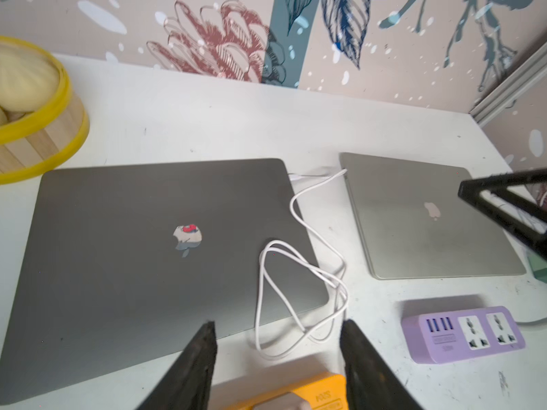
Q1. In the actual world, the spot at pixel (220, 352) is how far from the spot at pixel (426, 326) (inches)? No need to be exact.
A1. They're about 9 inches apart.

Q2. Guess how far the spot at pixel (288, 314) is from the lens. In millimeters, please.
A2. About 261 millimeters from the camera.

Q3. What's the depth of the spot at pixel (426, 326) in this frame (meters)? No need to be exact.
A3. About 0.27 meters from the camera.

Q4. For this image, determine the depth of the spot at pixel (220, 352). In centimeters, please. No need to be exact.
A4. I'd estimate 24 centimeters.

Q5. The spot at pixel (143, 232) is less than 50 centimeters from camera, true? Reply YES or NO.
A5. YES.

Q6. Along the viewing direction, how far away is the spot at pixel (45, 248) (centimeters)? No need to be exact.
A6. Depth: 23 centimeters.

